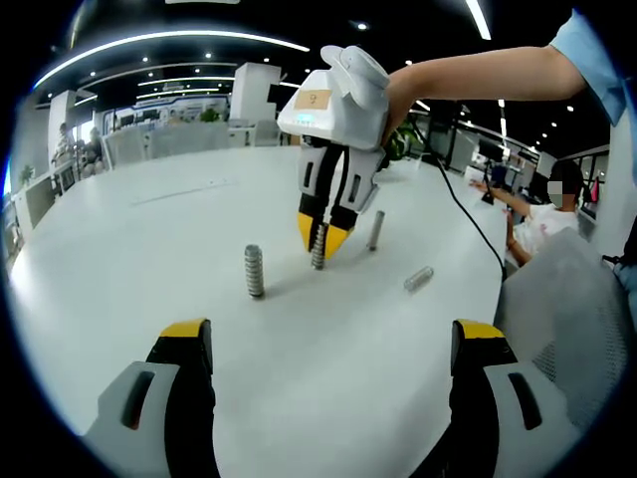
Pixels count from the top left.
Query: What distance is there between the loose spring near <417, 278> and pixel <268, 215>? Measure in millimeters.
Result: 254 mm.
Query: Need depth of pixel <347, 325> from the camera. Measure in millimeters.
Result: 181 mm.
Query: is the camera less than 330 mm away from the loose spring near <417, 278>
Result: Yes.
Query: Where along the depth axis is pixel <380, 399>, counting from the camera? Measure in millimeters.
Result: 117 mm.
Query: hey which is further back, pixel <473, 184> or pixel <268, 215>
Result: Pixel <473, 184>.
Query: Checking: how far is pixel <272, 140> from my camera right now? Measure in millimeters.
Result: 2977 mm.
